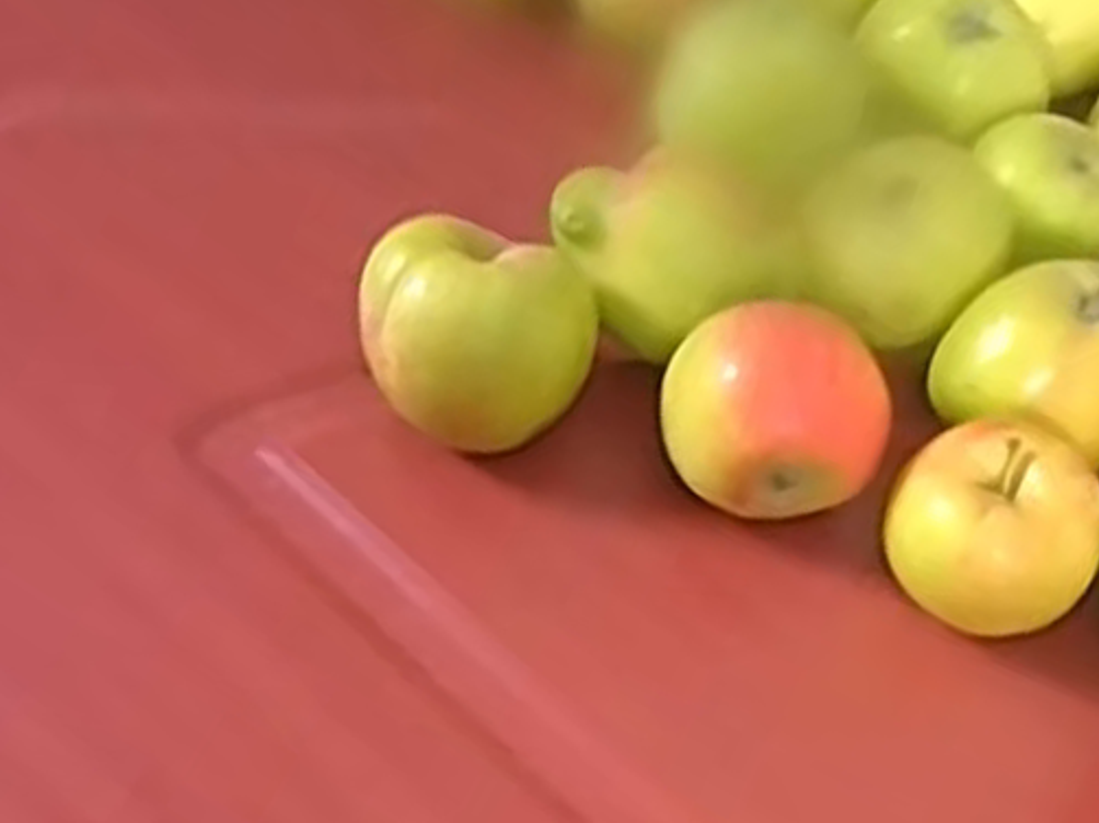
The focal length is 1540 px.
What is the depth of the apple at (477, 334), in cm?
44.5
